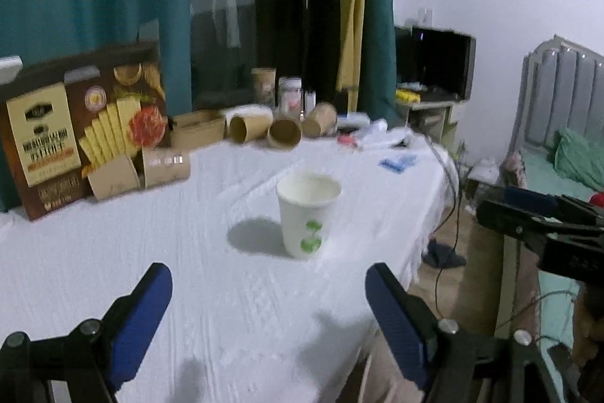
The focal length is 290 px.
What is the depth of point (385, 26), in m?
1.021
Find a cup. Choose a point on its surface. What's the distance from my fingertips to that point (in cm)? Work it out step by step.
Where the fingertips would meet: pixel (266, 263), depth ≈ 13.1 cm
Cup: pixel (303, 191), depth ≈ 34.3 cm
Forward = object depth - fingertip depth = 34.3 - 13.1 = 21.2 cm
Right of the fingertips ≈ 4.4 cm
Down from the fingertips ≈ -3.1 cm
Distance = √(forward² + right² + down²) = √(21.2² + 4.4² + (-3.1)²) = 21.9 cm
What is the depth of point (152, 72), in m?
0.496
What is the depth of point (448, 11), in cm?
152.0
